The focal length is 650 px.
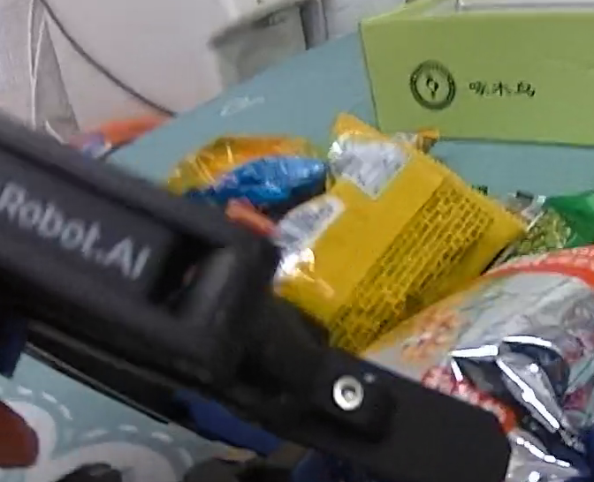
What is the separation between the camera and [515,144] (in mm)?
430

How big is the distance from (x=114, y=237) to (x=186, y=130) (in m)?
0.597

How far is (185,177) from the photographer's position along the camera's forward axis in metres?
0.421

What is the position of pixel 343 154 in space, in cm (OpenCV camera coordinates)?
(1.9, -3.5, 27.1)

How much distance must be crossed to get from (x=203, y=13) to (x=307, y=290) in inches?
29.53

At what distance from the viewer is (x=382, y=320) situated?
0.756 feet

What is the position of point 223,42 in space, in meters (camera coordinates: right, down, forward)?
(-0.116, -0.284, 0.926)

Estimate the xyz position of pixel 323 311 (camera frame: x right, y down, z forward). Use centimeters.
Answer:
(0.9, 2.4, 23.0)

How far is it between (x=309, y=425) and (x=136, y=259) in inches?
1.56

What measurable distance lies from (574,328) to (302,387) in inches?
2.70

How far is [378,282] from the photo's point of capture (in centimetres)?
23.6

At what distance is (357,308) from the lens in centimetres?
23.1

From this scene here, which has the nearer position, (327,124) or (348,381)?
(348,381)

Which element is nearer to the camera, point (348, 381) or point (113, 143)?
point (348, 381)

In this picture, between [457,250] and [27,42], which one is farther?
[27,42]

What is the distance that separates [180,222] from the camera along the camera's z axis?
0.079 meters

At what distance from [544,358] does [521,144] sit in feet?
1.093

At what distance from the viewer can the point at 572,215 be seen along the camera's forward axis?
261 mm

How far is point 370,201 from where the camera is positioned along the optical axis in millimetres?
252

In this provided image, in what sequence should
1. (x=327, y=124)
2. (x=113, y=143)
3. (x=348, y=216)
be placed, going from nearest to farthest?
(x=348, y=216), (x=327, y=124), (x=113, y=143)

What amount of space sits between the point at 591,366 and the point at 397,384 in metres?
0.051

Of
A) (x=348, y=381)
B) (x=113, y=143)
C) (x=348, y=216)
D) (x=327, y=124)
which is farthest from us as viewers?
(x=113, y=143)

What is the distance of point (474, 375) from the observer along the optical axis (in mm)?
125
